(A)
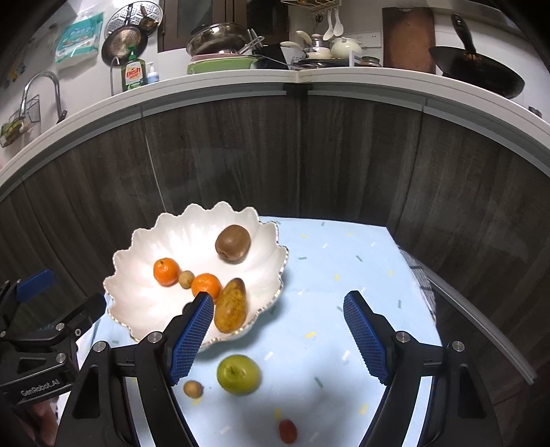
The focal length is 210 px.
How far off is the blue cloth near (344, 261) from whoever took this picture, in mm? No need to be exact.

About 355 mm.

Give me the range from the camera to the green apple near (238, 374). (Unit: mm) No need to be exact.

About 181 mm.

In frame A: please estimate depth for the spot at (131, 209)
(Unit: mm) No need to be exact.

About 456 mm.

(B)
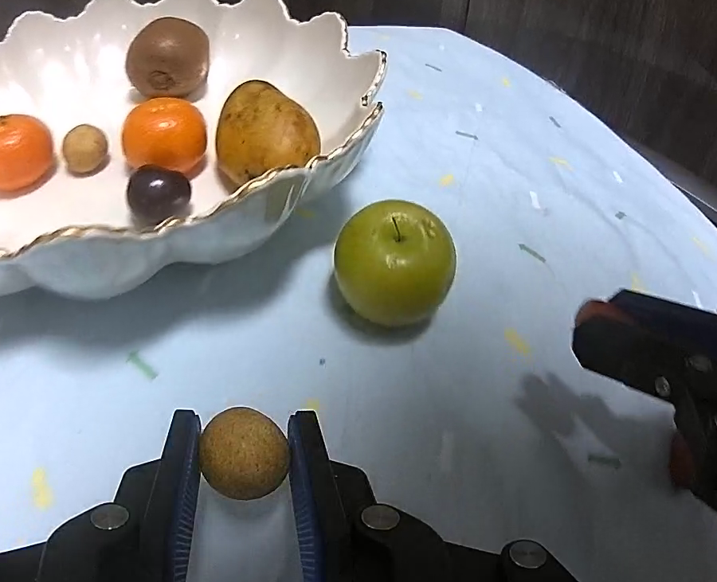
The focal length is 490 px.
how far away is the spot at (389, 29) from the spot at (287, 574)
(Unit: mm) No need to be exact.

About 475 mm.

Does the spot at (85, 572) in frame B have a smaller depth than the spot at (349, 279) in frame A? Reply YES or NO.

YES.

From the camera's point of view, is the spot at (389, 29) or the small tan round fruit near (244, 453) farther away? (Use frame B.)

The spot at (389, 29).

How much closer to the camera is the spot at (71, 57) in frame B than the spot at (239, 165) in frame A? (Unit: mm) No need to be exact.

293 mm.

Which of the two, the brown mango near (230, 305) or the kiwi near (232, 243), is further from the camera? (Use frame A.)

The kiwi.

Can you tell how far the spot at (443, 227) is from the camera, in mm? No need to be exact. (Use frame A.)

About 324 mm.

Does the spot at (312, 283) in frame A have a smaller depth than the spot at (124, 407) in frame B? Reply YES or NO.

NO.

